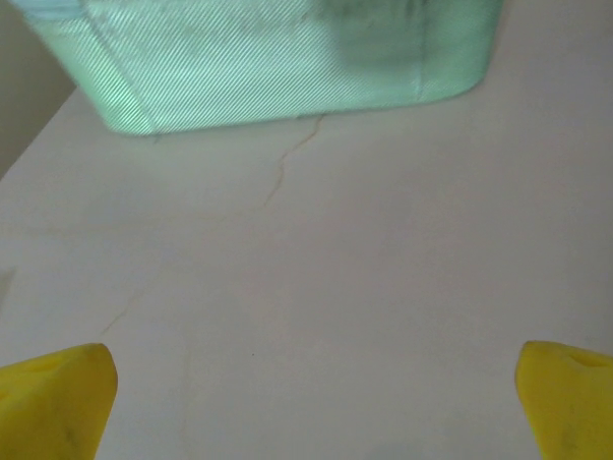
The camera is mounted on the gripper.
How much further along its pointing direction must the tool tip go to reach the level of the mint green lidded box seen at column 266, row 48?
=> ~149 mm
what in-plane offset gets the end effector aligned with the mint green lidded box in the wrist cam view
=> left 23 mm, then up 61 mm
